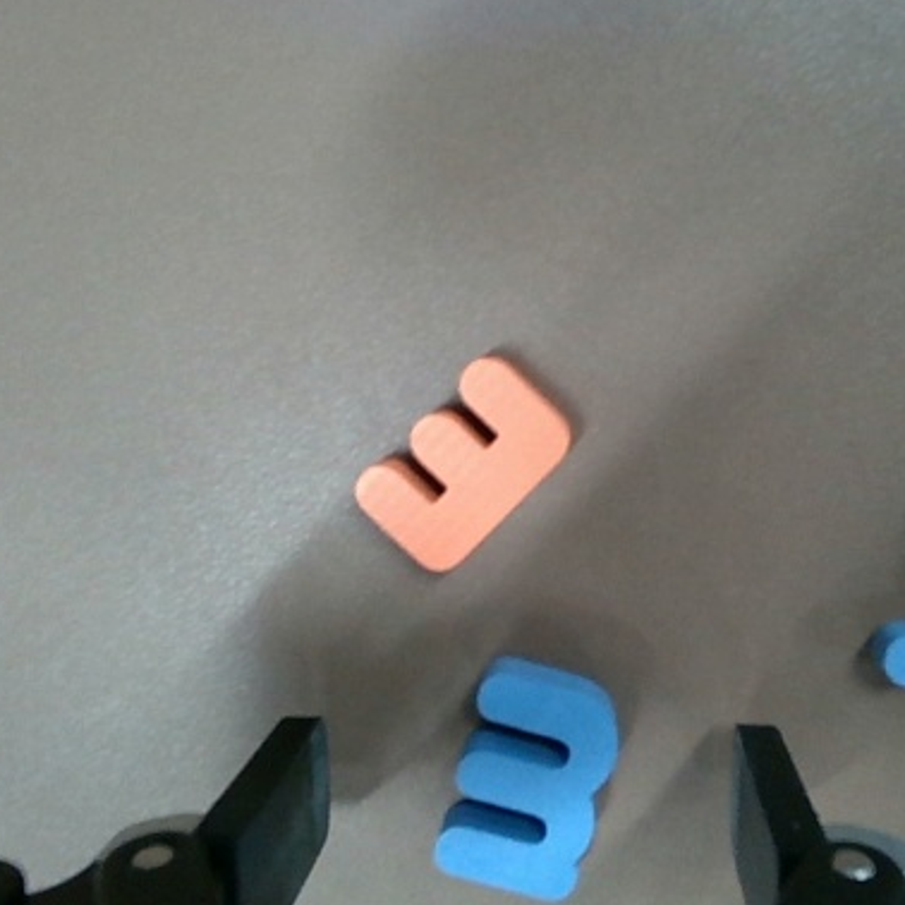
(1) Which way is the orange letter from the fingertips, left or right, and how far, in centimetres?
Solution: left by 0.5 centimeters
